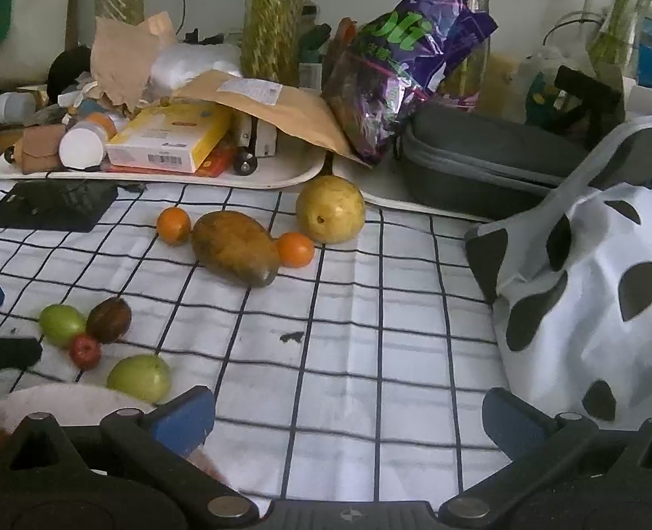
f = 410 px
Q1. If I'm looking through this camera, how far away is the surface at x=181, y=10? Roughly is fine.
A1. The z-distance from the camera to the surface at x=181, y=10 is 0.86 m.

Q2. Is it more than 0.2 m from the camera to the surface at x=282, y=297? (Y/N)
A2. Y

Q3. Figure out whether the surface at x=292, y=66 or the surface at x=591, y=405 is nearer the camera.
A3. Of the surface at x=591, y=405 and the surface at x=292, y=66, nearest the camera position is the surface at x=591, y=405.

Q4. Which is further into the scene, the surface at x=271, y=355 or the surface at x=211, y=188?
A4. Between the surface at x=271, y=355 and the surface at x=211, y=188, the object deeper in the scene is the surface at x=211, y=188.

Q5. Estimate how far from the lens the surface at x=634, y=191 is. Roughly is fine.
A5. The estimated depth of the surface at x=634, y=191 from the camera is 0.24 m.

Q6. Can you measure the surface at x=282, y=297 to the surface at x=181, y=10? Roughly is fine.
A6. Taking depth into account, the surface at x=282, y=297 and the surface at x=181, y=10 are 0.96 m apart.

